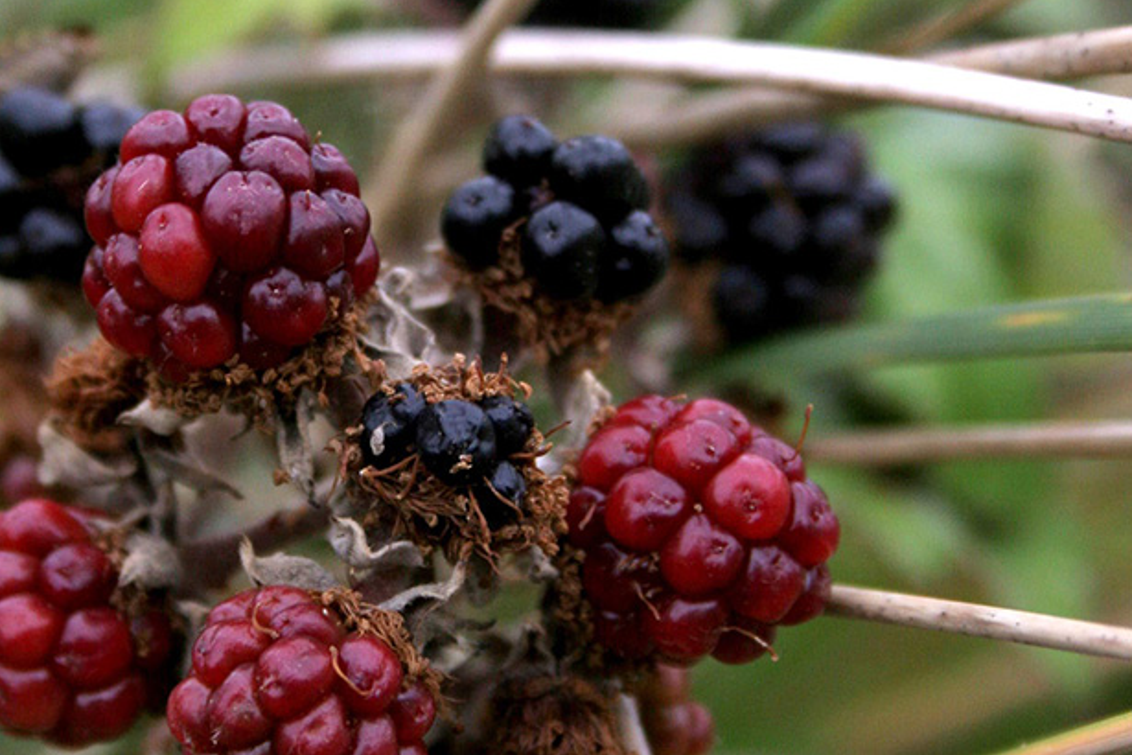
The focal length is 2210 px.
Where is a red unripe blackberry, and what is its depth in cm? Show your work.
Position in the image: (225, 238)
Opposite edges: (81, 286), (358, 194)
Span in pixels = √((358 - 81)² + (286 - 194)²) = 292 px
Real span ≈ 1.3 cm
Depth = focal length × real span / span in pixels = 2210 × 1.3 / 292 = 9.8 cm
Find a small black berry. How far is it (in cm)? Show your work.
Position in the image: (781, 227)
Opposite edges: (683, 260), (884, 183)
Span in pixels = √((884 - 683)² + (260 - 183)²) = 215 px
Real span ≈ 1.3 cm
Depth = focal length × real span / span in pixels = 2210 × 1.3 / 215 = 13.4 cm
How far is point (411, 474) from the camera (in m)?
0.102
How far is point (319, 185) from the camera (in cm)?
10.2
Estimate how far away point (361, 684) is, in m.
0.099
